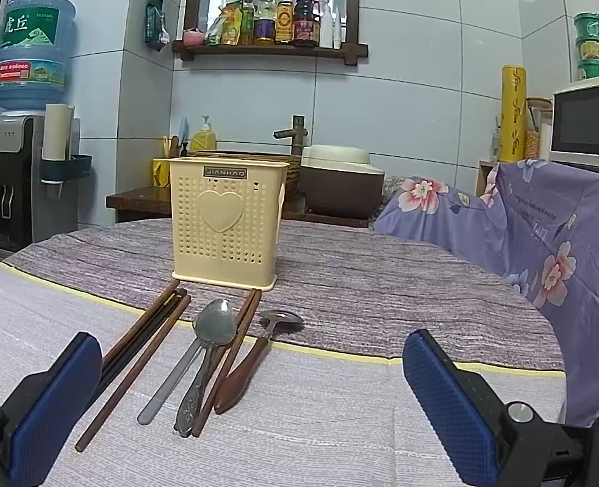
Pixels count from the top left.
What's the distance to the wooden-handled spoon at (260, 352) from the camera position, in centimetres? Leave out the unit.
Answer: 30.1
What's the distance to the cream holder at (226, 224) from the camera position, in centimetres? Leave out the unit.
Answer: 43.7
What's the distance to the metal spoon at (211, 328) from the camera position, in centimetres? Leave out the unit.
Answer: 31.8
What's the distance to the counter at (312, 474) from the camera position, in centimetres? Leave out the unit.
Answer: 18.8
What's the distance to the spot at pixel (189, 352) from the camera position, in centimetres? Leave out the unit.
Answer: 30.1
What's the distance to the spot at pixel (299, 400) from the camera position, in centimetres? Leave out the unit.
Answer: 26.1
